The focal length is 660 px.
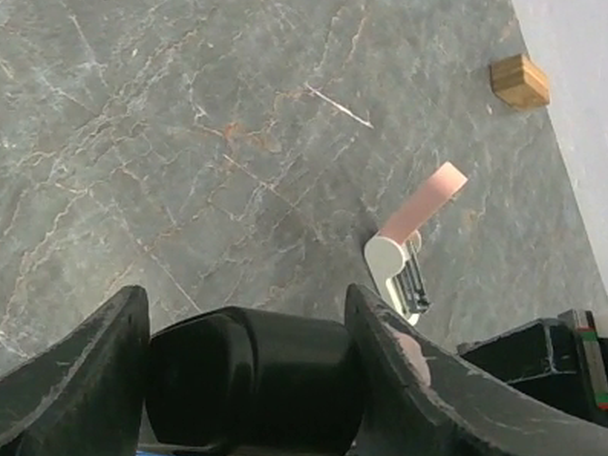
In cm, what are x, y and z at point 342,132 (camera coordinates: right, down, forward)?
(2.3, -5.9, 41.2)

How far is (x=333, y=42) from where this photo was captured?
42.1cm

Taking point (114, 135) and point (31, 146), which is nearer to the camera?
point (31, 146)

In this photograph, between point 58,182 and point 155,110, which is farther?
point 155,110

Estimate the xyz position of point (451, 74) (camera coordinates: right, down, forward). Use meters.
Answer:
(0.119, -0.126, 0.549)

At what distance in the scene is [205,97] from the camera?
323 mm

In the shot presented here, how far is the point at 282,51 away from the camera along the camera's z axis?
1.239 ft

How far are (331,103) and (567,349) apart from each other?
0.701ft

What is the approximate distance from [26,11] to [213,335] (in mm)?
193

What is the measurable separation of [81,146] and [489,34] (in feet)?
1.555

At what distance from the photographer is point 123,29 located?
29.0 cm

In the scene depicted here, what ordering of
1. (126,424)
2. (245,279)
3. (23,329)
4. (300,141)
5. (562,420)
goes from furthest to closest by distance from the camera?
(300,141)
(245,279)
(23,329)
(126,424)
(562,420)

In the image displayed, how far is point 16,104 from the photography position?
244 millimetres

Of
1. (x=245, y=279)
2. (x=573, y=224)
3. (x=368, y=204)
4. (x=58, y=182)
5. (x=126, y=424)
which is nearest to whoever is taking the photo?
(x=126, y=424)

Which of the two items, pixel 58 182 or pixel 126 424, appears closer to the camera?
pixel 126 424

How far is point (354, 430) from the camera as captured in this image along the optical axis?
12.7 centimetres

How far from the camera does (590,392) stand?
24.5cm

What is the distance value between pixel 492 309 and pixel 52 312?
0.378m

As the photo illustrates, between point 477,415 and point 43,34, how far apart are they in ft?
0.787

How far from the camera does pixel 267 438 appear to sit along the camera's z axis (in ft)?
0.393

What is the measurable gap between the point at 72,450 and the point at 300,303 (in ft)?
0.899

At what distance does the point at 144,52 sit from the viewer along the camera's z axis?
0.297 m

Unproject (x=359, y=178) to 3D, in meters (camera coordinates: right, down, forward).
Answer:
(0.033, -0.031, 0.418)
